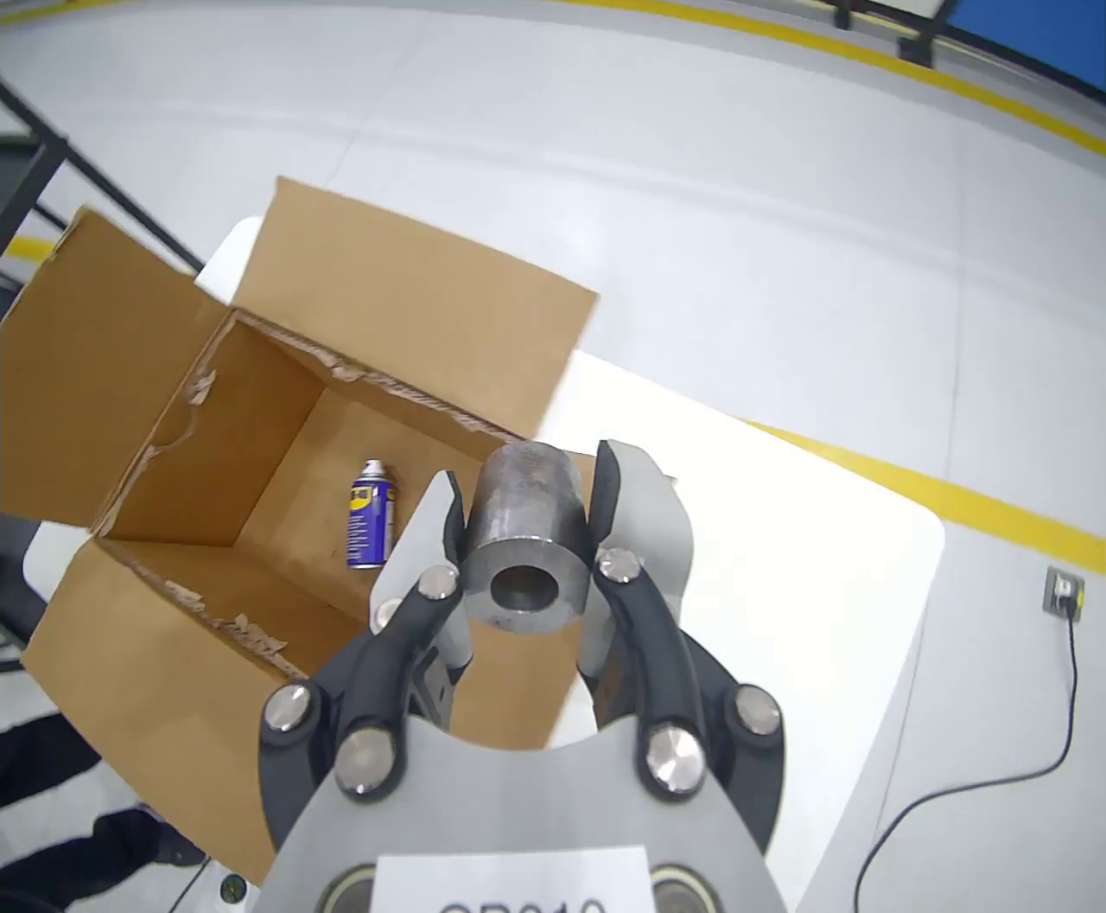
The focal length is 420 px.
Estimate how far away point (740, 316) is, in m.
1.11
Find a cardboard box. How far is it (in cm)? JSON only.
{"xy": [148, 683], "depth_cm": 28.5}
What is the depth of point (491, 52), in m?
1.52
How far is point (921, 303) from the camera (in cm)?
107.8
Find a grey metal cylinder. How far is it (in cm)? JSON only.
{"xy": [526, 537], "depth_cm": 9.2}
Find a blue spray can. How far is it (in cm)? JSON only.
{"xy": [371, 514], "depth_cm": 42.7}
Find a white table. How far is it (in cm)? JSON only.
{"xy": [778, 537], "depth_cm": 42.6}
